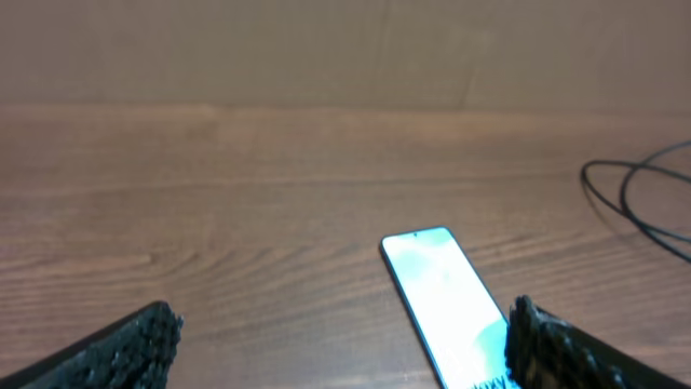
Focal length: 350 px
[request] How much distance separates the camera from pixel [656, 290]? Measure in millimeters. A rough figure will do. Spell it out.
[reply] three hundred thirty-six millimetres
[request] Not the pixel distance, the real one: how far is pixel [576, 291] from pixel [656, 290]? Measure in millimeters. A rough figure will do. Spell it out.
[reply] eighty-six millimetres
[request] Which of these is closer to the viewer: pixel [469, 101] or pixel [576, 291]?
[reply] pixel [576, 291]
